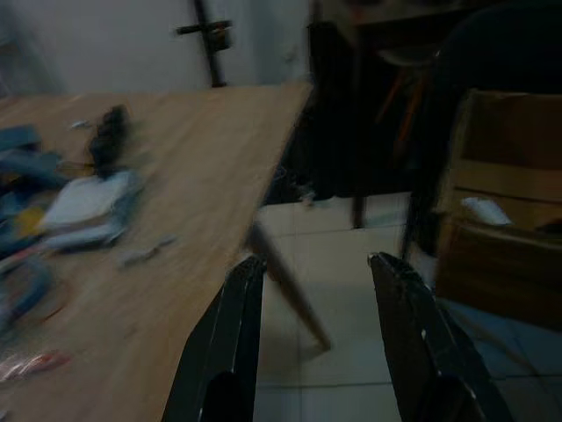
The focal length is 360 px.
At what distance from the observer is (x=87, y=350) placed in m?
0.254

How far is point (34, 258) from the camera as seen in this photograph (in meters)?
0.331

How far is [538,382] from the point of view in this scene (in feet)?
2.649

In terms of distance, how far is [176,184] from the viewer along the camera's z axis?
396 millimetres

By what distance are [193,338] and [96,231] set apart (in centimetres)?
30.6

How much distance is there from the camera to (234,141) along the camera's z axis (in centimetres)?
44.3

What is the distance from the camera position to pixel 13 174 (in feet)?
1.384

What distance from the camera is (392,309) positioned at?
92 mm

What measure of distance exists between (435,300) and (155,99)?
596mm

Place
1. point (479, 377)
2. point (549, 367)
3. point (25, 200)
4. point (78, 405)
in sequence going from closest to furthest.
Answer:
1. point (479, 377)
2. point (78, 405)
3. point (25, 200)
4. point (549, 367)

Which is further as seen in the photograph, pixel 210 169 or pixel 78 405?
pixel 210 169

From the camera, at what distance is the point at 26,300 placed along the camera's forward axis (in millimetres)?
293

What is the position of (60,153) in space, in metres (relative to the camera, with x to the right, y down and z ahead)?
(-0.303, -0.077, 0.486)

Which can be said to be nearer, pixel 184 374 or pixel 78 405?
pixel 184 374

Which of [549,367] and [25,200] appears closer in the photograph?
[25,200]

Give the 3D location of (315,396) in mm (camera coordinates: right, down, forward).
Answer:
(77, 443, 855)

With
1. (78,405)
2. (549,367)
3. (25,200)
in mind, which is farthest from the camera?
(549,367)

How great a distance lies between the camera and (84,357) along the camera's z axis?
25.0 cm

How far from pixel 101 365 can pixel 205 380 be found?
0.222m

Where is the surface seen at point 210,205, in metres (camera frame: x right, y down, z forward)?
(-0.072, -0.005, 0.358)

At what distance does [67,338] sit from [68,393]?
44 mm

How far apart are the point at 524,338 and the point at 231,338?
104.8 centimetres

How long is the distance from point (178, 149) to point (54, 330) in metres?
0.249
